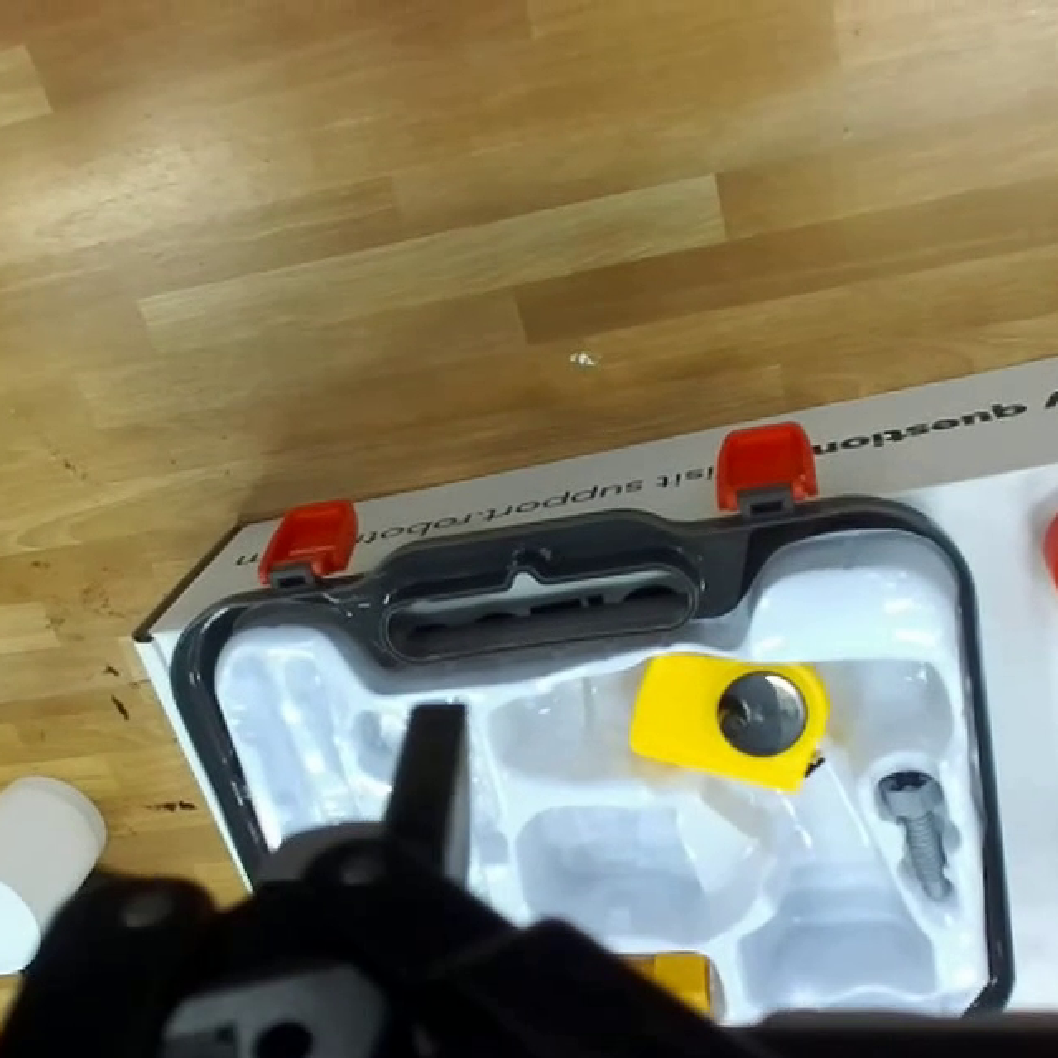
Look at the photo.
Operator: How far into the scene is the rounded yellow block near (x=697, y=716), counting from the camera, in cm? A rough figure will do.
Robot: Somewhere near 41 cm.
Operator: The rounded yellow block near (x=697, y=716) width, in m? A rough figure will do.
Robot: Just about 0.04 m.
